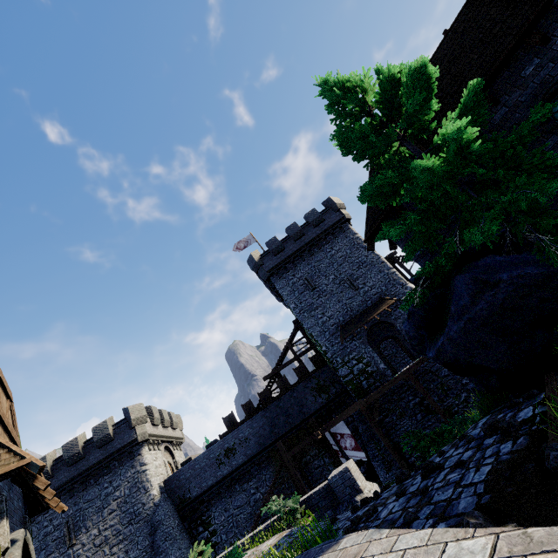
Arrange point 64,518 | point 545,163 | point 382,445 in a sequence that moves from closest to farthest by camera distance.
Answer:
point 545,163
point 382,445
point 64,518

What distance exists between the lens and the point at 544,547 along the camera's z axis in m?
1.24

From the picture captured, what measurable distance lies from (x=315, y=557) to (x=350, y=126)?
791cm

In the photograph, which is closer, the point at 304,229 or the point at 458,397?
the point at 458,397

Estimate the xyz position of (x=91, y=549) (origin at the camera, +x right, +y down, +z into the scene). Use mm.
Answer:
(-14014, 20286, 20906)

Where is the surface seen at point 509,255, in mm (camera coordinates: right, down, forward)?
(4633, -464, 5605)

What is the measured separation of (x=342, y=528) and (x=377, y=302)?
21.1m

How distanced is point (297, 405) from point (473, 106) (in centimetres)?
2405

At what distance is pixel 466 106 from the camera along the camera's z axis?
629cm

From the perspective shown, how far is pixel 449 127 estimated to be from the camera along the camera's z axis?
465cm

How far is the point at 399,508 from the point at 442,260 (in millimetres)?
4681

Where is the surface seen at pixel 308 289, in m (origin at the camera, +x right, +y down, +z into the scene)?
(2.82, 0.97, 26.97)

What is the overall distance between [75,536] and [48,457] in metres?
6.43

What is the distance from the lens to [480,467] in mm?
3809

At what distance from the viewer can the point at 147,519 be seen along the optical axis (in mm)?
21703

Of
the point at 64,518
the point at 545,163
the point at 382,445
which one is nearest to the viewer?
the point at 545,163

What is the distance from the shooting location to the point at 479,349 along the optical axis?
18.5 ft

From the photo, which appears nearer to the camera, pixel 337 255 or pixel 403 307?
pixel 403 307

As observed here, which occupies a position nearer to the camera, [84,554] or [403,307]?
[403,307]

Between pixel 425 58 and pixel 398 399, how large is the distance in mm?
21324

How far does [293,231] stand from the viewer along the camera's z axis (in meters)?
28.8

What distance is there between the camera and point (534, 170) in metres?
5.38

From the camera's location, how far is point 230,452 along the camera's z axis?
24203 millimetres
